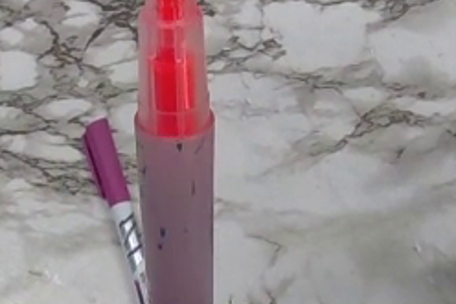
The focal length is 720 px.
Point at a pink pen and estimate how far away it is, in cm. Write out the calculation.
Location: (175, 120)
Endpoints: (140, 187), (212, 187)
Span in the image = 212 - 140 = 72 px
True span ≈ 1.0 cm
Distance = focal length · true span / span in the image = 720 · 1.0 / 72 = 10.0 cm
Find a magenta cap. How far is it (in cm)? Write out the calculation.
Location: (98, 139)
Endpoints: (92, 121), (117, 202)
Span in the image = √((117 - 92)² + (202 - 121)²) = 85 px
True span ≈ 4.1 cm
Distance = focal length · true span / span in the image = 720 · 4.1 / 85 = 34.7 cm
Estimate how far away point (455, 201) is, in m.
0.376
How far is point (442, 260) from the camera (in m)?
0.368
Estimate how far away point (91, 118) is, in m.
0.353
